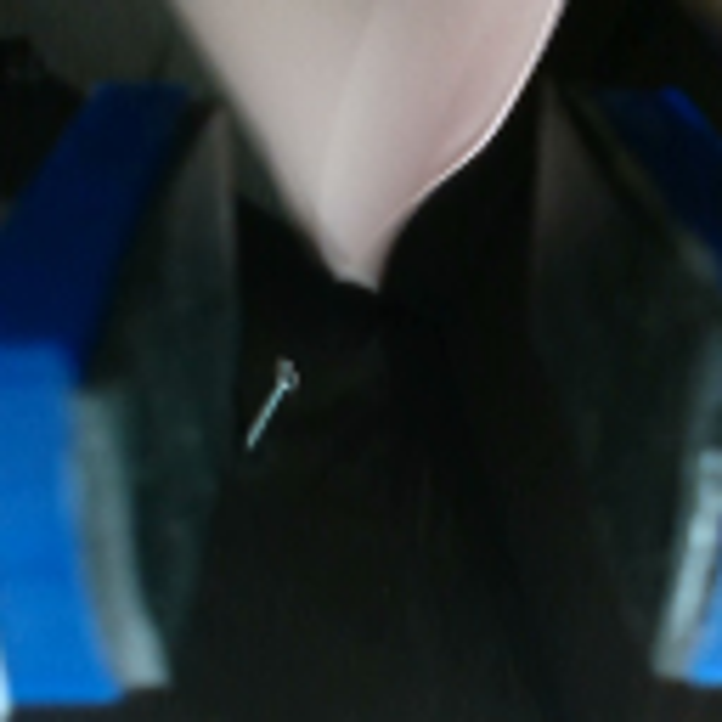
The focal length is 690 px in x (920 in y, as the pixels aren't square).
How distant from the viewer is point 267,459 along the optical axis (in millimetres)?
208

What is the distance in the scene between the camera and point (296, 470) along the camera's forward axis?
212mm

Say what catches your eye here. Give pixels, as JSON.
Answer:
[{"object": "pink recepticle", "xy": [369, 115]}]

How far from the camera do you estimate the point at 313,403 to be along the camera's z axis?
0.759ft
